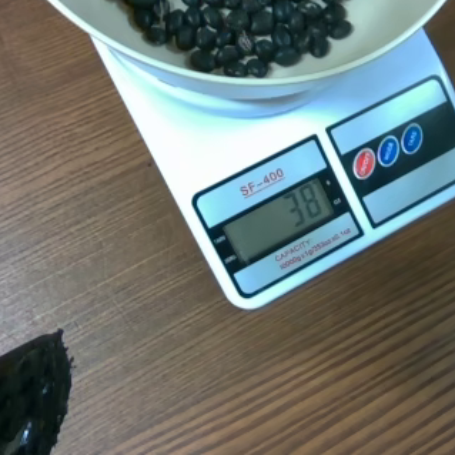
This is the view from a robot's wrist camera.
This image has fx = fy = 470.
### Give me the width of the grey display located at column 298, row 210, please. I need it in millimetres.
About 20 millimetres.

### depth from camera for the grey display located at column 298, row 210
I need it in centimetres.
It's roughly 22.5 centimetres from the lens.

